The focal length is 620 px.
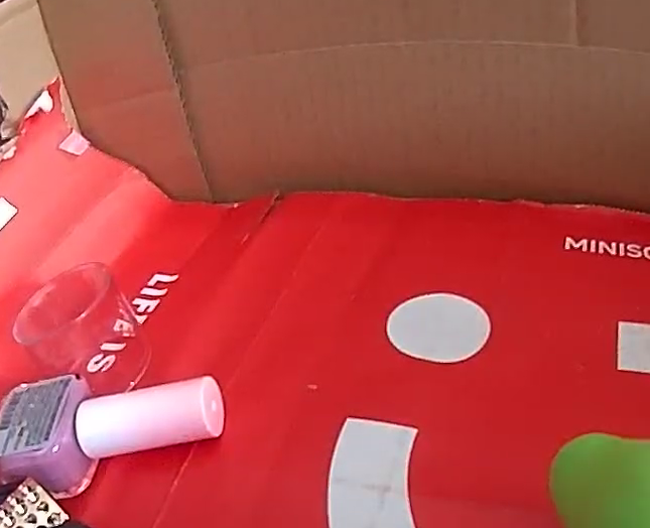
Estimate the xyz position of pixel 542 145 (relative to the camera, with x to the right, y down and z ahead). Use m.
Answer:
(0.079, -0.048, 0.223)

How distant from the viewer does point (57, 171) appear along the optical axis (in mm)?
281

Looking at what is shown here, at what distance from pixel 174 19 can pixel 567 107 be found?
16.2 cm

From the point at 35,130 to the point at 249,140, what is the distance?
0.106 meters

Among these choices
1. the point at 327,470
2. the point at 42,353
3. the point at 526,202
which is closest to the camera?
the point at 327,470

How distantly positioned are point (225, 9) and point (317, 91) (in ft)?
0.174

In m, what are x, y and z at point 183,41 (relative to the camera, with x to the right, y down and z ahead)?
(-0.063, -0.098, 0.252)

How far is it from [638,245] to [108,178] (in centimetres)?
23.5

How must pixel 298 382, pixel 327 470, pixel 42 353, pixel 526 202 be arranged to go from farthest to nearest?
1. pixel 526 202
2. pixel 42 353
3. pixel 298 382
4. pixel 327 470

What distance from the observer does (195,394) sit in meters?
0.161

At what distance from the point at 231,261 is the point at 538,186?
12.2 centimetres

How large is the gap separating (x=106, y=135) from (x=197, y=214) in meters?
0.066

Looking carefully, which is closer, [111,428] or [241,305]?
[111,428]

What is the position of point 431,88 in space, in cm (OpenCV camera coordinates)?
(3.7, -6.8, 22.8)

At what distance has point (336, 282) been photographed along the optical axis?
218mm

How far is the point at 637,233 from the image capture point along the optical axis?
212mm

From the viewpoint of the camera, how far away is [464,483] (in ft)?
0.458

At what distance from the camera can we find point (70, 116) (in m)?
0.291

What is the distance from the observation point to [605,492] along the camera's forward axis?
0.092 metres

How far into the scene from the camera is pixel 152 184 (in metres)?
0.300

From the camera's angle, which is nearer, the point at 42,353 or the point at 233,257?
the point at 42,353

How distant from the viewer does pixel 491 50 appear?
8.32 inches
